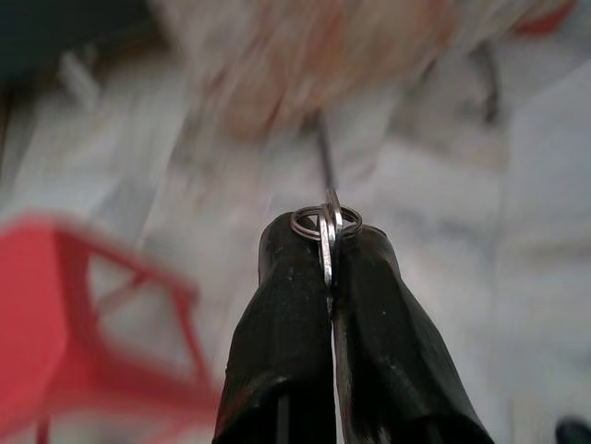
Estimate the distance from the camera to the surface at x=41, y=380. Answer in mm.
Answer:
401
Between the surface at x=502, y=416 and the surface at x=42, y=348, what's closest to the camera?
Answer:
surface at x=42, y=348
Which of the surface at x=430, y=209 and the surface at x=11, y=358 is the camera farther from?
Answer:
surface at x=430, y=209
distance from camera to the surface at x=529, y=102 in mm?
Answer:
952
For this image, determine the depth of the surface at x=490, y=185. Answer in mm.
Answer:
875
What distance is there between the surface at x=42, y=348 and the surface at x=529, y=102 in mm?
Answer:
1123
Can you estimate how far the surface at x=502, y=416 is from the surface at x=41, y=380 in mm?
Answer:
704
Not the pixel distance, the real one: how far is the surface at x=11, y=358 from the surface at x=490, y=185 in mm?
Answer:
930
